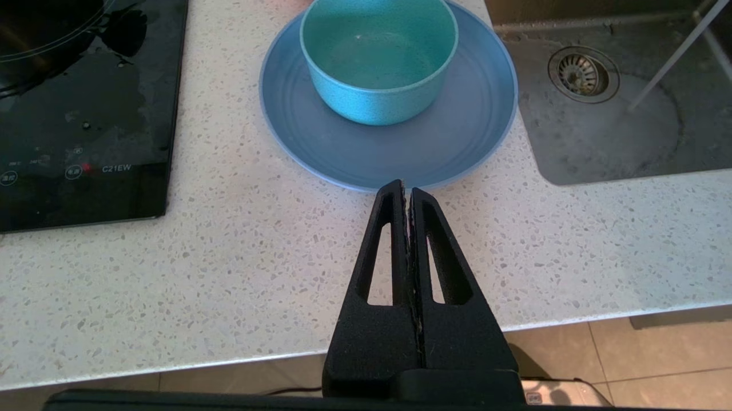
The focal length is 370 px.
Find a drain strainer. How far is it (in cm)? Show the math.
Location: (583, 70)
Edges: (549, 63), (618, 86)
Size in pixels = √((618 - 549)² + (86 - 63)²) = 73 px
True size ≈ 6.5 cm
Distance from the camera = focal length · true size / size in pixels = 370 · 6.5 / 73 = 32.9 cm
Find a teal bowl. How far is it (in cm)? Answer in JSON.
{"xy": [377, 43], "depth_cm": 32.6}
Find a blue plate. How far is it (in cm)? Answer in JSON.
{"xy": [425, 150], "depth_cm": 29.4}
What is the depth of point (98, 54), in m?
0.329
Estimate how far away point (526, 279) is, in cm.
26.5
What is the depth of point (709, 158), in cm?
30.9
